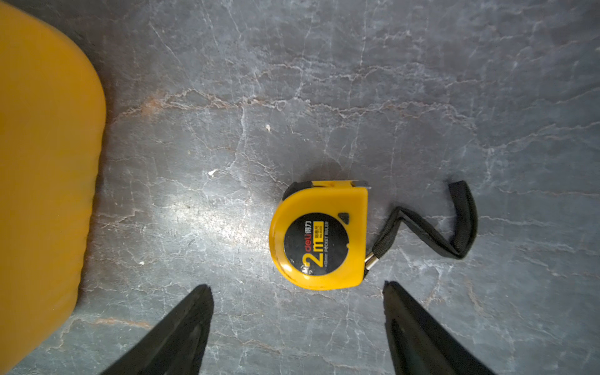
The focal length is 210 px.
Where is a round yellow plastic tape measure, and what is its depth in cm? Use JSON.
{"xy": [317, 233], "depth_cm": 11.4}
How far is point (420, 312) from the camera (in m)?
0.07
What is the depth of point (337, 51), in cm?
11.8
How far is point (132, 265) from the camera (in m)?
0.17
